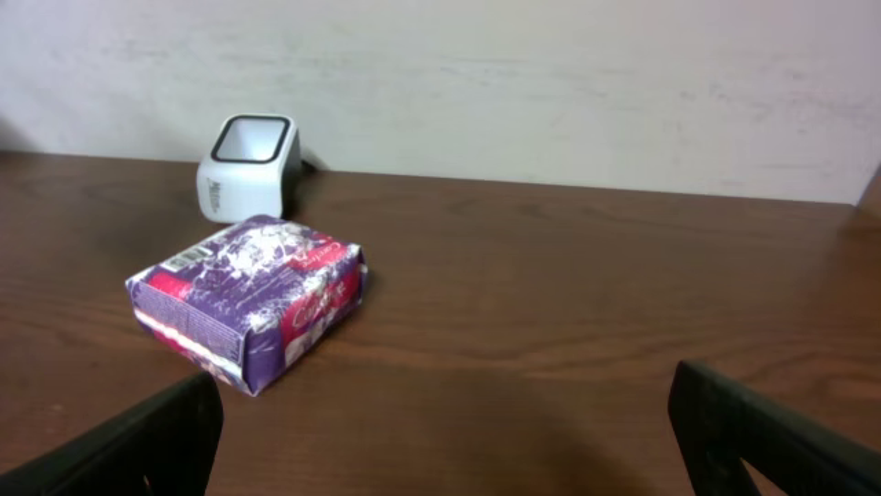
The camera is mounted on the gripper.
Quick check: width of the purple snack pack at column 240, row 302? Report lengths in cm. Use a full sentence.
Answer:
The estimated width of the purple snack pack at column 240, row 302 is 12.4 cm.
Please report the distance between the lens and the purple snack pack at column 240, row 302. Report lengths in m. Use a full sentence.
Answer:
In camera coordinates, the purple snack pack at column 240, row 302 has a depth of 0.282 m.
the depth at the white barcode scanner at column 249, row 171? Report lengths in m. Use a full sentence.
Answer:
The white barcode scanner at column 249, row 171 appears at a camera distance of 0.451 m.
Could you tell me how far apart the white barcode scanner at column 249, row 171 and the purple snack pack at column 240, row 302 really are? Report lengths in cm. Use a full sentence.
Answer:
The straight-line distance between the white barcode scanner at column 249, row 171 and the purple snack pack at column 240, row 302 is 21.3 cm.
